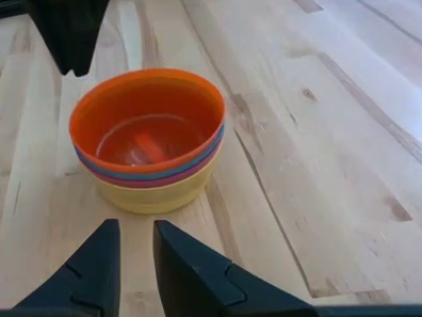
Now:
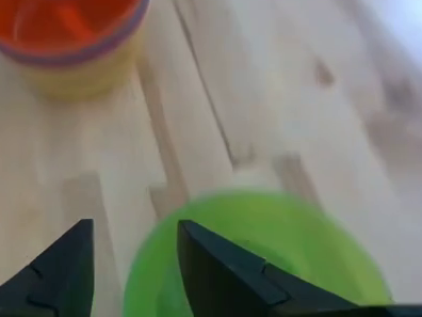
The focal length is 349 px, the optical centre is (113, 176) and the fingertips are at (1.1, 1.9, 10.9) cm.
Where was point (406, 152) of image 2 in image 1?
out of view
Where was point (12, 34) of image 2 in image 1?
[95, 152]
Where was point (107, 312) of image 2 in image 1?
out of view
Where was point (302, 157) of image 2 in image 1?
[388, 296]
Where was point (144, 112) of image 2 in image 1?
[213, 230]
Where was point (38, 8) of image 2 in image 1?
[123, 133]
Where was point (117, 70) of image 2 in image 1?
[188, 193]
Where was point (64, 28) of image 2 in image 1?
[142, 152]
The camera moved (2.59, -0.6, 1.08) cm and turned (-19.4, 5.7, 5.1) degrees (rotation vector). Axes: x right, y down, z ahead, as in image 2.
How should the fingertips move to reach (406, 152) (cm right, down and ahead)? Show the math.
Same point in image 1: out of view, so can't triangulate
Estimated depth ≈ 21.7 cm
Right of the camera ≈ 18.5 cm
Down from the camera ≈ -1.6 cm
From the fingertips = (right, down, depth) − fingertips = (18.5, -1.6, 21.7) − (1.1, 1.9, 10.9) = (17.4, -3.5, 10.8) cm
Is that point where the fingertips would close? no
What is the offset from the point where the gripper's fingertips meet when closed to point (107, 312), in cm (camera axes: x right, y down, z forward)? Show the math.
Same point in image 1: out of view, so can't triangulate
Estimated depth ≈ 20.8 cm
Right of the camera = (x − centre x) × depth / focal length = (107 − 113) × 20.8 / 349 = -0.4 cm
Down from the camera = (y − centre y) × depth / focal length = (312 − 176) × 20.8 / 349 = 8.1 cm
From the fingertips = (right, down, depth) − fingertips = (-0.4, 8.1, 20.8) − (1.1, 1.9, 10.9) = (-1.5, 6.2, 9.9) cm
Is that point where the fingertips would close? no
